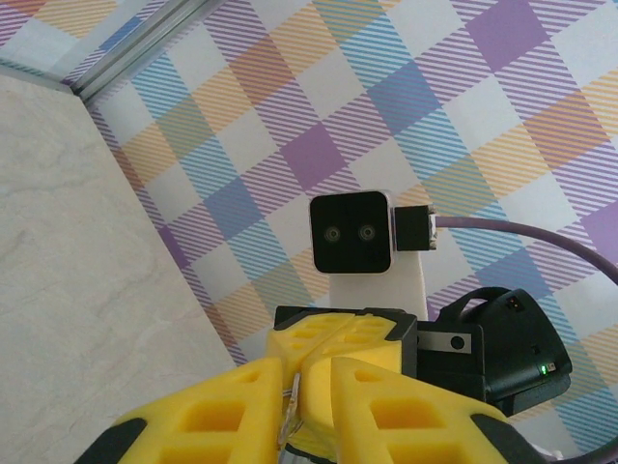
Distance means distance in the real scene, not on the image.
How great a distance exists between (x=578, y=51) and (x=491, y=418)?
0.701 m

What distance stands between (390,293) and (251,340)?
573 millimetres

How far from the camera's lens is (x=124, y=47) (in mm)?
665

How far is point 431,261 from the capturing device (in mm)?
643

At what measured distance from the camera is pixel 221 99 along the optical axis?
0.679 m

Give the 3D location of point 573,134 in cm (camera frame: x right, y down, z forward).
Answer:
(41.7, -15.2, 57.9)

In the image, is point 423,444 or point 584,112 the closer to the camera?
point 423,444

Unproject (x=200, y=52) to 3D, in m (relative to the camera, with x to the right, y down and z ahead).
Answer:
(-0.185, -0.324, 0.676)

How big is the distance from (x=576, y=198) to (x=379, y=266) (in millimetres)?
566

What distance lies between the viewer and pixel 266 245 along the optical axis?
0.695 meters

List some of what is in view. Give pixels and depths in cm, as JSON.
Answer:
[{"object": "key", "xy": [290, 406], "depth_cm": 10.3}]

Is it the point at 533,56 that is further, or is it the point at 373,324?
the point at 533,56

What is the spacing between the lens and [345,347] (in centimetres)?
12.2

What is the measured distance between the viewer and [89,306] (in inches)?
17.99

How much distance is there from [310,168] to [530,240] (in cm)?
38.0

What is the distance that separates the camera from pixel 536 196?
600mm

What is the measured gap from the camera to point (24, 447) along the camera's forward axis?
0.326m

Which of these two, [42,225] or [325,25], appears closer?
[42,225]
